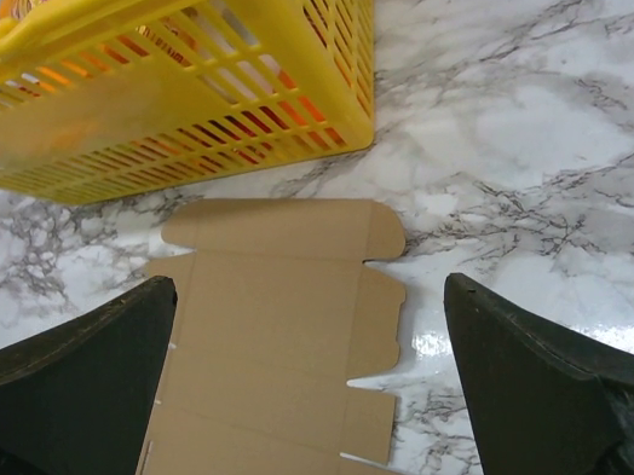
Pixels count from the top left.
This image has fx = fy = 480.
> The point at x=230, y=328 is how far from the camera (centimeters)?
41.5 cm
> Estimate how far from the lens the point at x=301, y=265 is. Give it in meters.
0.399 m
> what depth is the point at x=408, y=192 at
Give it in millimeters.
374 mm
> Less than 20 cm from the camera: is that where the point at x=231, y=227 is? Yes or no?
no
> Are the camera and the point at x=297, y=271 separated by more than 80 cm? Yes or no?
no
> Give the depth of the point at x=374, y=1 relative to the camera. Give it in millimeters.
445 mm
